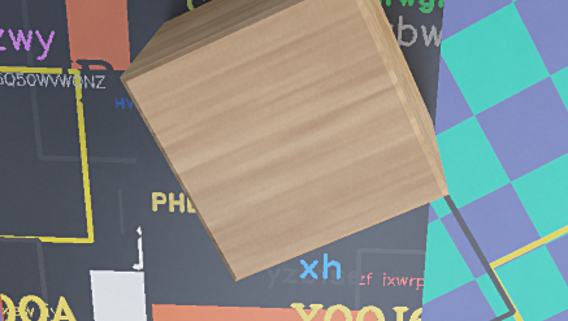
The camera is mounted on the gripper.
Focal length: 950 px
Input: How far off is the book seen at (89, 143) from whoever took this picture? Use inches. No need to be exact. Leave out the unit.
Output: 10
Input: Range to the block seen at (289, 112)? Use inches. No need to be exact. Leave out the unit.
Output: 8
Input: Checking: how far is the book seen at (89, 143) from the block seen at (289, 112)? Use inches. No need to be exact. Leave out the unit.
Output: 3
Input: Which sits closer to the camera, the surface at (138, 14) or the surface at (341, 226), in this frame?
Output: surface at (341, 226)
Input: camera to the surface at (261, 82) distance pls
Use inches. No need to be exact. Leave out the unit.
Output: 8
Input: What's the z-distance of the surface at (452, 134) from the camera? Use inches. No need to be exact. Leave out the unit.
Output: 10
